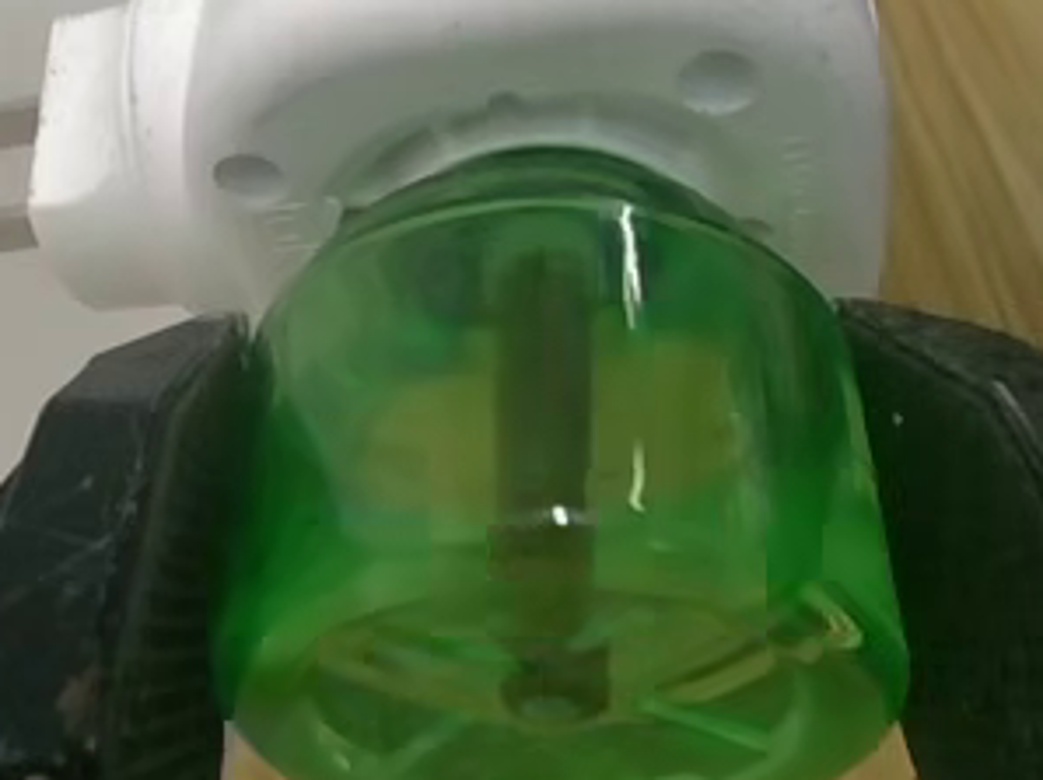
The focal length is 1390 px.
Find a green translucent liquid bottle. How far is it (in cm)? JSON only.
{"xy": [558, 568], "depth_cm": 7.5}
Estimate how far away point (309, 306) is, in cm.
8.7
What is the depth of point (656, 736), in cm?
8.6
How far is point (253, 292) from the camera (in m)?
0.112
